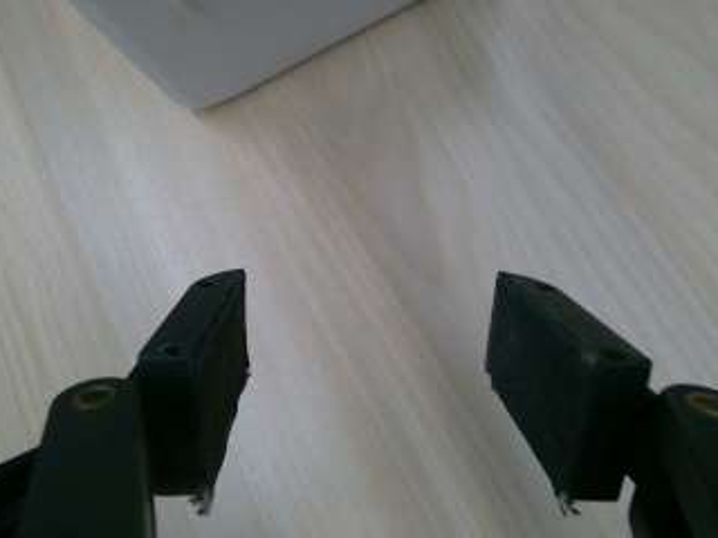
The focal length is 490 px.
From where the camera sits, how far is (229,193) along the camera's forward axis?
0.21m

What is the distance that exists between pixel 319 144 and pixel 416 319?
8.4 cm

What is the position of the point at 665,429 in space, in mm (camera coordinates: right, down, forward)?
(40, 21, 68)

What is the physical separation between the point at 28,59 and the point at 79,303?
0.401ft

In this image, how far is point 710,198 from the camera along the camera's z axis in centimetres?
19.9

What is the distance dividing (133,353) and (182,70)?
117mm

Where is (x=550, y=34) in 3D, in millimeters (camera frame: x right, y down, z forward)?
(79, -98, 209)

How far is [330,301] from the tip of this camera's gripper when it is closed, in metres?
0.09

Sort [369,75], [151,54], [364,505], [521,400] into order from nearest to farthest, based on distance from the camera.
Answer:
[521,400], [151,54], [364,505], [369,75]

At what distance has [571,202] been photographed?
20.1cm

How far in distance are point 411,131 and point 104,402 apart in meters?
0.17

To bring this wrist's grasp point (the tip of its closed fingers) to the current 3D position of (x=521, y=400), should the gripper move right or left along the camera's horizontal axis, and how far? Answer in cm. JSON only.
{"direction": "right", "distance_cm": 3.0}

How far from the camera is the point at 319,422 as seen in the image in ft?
0.64

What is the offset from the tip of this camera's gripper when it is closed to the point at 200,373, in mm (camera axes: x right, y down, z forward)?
(-23, 9, -42)

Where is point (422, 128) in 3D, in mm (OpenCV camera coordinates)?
(26, -59, 207)

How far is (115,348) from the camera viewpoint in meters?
0.20

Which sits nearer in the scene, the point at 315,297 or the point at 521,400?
the point at 521,400

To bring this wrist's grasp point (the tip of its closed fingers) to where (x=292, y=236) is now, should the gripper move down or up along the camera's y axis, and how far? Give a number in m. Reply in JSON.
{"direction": "up", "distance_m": 0.020}

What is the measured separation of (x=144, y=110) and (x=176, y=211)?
5.0 centimetres

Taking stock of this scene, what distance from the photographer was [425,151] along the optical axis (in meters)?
0.21

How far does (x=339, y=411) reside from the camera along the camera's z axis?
0.639 ft

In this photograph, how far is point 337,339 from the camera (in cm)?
19.8

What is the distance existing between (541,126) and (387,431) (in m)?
0.14

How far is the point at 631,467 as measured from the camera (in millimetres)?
75

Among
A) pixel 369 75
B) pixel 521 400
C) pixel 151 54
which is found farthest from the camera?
pixel 369 75

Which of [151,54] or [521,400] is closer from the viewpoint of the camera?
[521,400]
